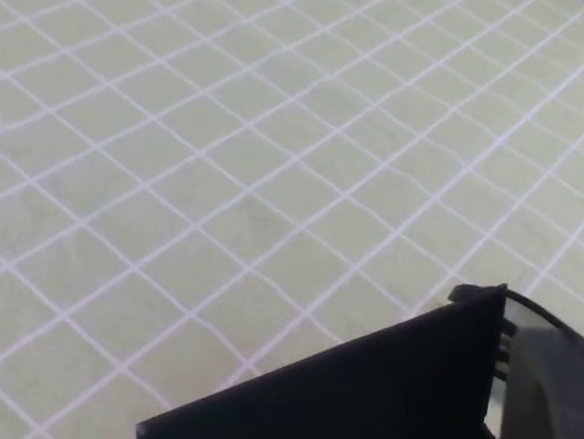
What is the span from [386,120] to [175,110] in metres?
0.15

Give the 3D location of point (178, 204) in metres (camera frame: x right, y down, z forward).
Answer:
(-0.064, -0.008, 0.466)

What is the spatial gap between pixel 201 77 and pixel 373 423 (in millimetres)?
303

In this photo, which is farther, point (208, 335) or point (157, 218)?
point (157, 218)

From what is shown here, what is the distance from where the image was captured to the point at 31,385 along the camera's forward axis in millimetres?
364

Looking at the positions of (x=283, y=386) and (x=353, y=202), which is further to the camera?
(x=353, y=202)

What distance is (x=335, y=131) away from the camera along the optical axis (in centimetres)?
55.0

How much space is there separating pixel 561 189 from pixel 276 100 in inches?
7.78

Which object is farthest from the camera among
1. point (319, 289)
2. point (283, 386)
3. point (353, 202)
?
point (353, 202)

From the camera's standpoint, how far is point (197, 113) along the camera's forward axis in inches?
20.76

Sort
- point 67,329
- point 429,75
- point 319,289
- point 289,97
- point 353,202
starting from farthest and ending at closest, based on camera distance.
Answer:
point 429,75, point 289,97, point 353,202, point 319,289, point 67,329

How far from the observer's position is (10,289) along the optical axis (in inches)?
15.67

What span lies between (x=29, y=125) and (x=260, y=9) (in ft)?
0.74

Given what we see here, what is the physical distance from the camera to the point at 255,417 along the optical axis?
28.8 cm

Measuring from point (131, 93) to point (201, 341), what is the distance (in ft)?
0.63

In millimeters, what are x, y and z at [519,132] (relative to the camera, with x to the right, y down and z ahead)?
(161, -62, 603)

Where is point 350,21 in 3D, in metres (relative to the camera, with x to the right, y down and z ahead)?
(0.045, -0.154, 0.654)

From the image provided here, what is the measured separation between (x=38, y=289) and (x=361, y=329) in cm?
16.4

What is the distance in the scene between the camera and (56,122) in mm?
487

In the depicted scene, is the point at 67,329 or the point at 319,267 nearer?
the point at 67,329

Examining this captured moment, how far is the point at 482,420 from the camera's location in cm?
36.2

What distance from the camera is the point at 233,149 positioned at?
512mm

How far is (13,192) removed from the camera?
0.44 m
